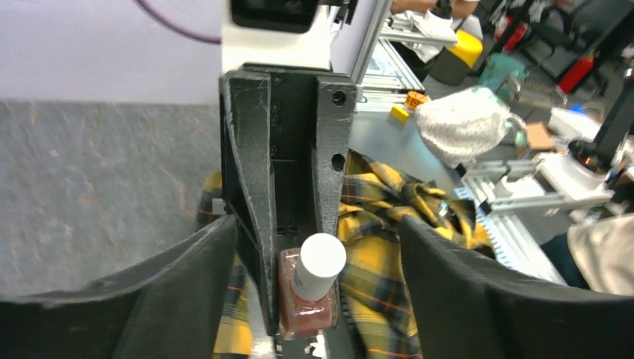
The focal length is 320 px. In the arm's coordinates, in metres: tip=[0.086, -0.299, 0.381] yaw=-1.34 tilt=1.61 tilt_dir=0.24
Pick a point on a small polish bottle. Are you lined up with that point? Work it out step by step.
Small polish bottle: at (311, 263)
Spot straight below the gripper: (314, 232)
Gap right in the image ≈ -0.006 m
Gap up in the image ≈ -0.036 m
Image right, in the arm's axes = (cos(yaw), sin(yaw)) = (cos(-1.34), sin(-1.34)) = (0.229, -0.973)
Image up, in the arm's axes = (-sin(yaw), cos(yaw)) = (0.973, 0.229)
Move = gap right × image right + gap up × image up = -0.006 × (0.229, -0.973) + (-0.036) × (0.973, 0.229) = (-0.036, -0.002) m
New position = tip + move = (0.086, -0.299) + (-0.036, -0.002) = (0.050, -0.301) m
Distance to move = √((-0.036)² + (-0.002)²) = 0.036 m
Lined up (within 0.02 m)? 0.036 ≥ 0.02, so no
